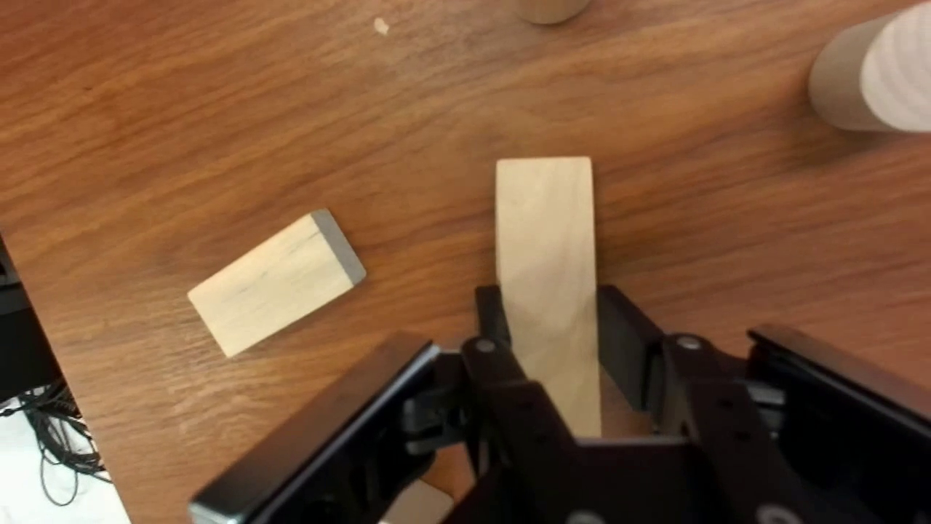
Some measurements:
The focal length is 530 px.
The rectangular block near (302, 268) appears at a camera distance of nineteen centimetres.
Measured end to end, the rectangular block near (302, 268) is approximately six centimetres.
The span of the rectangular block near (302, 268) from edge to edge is three centimetres.
